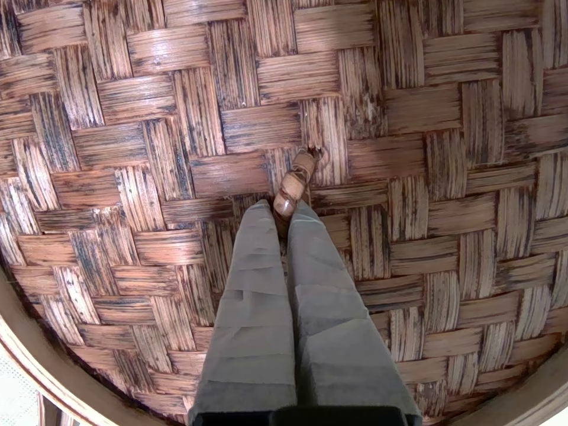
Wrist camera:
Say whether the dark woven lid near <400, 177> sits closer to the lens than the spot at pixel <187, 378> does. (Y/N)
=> Y
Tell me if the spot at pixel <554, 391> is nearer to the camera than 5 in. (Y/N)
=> N
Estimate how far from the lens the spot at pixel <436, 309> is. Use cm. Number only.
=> 15.2
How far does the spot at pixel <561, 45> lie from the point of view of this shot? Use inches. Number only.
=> 4.8
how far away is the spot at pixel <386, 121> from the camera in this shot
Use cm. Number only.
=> 12.6
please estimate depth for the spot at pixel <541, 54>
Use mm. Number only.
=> 123
